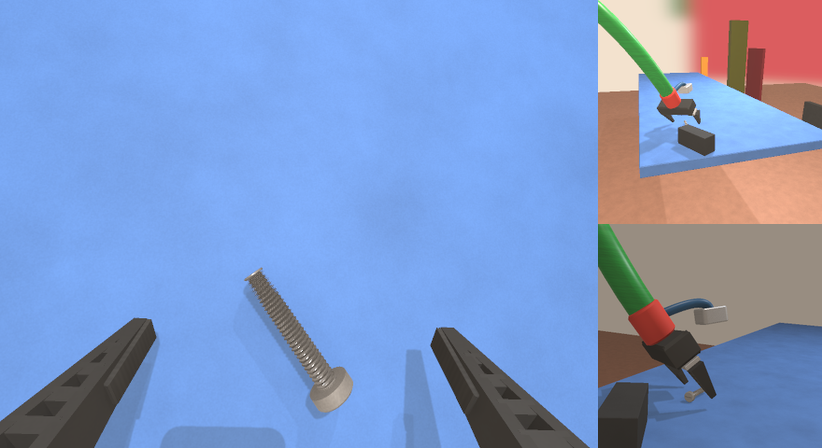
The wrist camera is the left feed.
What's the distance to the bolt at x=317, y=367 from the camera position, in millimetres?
Roughly 93mm
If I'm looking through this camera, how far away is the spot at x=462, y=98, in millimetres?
Roughly 129mm
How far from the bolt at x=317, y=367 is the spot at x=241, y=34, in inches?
Roughly 5.5in
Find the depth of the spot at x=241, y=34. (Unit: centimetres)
Roughly 12.1cm
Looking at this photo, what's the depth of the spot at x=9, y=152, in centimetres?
Roughly 10.3cm
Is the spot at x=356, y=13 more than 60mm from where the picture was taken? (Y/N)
Y
